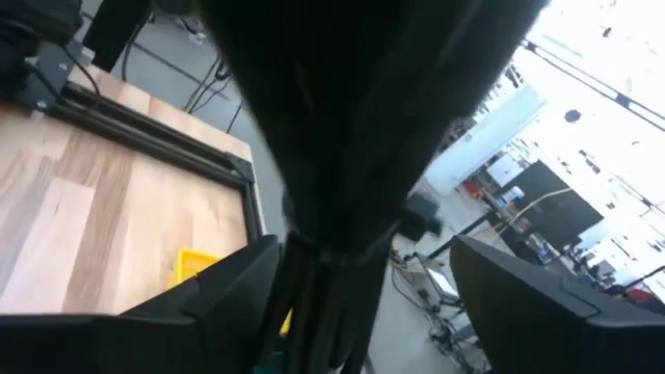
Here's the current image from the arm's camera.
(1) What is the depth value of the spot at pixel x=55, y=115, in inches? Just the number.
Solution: 17.5
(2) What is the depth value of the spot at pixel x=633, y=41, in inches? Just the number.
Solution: 142.5
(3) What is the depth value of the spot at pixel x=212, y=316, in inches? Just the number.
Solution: 2.5
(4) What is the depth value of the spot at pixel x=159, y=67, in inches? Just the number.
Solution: 97.8
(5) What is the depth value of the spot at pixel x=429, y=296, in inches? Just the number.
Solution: 119.6
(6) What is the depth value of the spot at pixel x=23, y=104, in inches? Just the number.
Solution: 16.2
